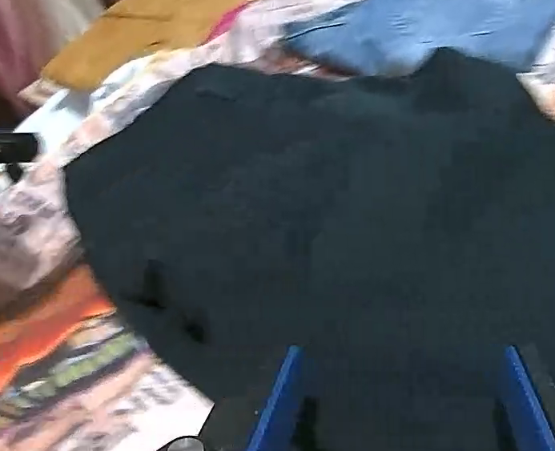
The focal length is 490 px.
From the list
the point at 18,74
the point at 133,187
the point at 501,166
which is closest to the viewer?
the point at 501,166

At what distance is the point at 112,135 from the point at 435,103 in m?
0.266

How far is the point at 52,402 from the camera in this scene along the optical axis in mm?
191

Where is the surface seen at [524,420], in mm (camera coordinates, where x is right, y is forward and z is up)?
(47, 84, -40)

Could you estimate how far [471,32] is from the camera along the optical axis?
1.279 ft

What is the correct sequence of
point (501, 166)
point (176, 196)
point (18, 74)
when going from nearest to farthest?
point (501, 166) → point (176, 196) → point (18, 74)

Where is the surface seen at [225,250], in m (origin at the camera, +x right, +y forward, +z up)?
(-0.024, 0.222, -0.011)

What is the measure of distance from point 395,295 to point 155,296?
113 mm

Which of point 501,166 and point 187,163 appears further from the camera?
point 187,163

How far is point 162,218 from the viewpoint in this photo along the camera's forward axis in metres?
0.278

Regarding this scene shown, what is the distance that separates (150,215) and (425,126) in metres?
0.166

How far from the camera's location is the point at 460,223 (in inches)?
7.79

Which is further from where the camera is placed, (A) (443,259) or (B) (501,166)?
(B) (501,166)

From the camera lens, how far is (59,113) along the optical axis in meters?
0.816

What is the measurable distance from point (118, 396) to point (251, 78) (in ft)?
0.908

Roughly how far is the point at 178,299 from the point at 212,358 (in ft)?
0.130

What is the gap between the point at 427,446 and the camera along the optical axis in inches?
5.19

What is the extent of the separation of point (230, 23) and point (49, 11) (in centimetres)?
126.9

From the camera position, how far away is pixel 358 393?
153 millimetres

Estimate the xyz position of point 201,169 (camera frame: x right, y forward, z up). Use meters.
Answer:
(-0.049, 0.314, 0.035)

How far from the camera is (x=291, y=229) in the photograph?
0.217m

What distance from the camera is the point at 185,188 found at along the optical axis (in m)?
0.301

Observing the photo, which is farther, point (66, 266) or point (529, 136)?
point (66, 266)
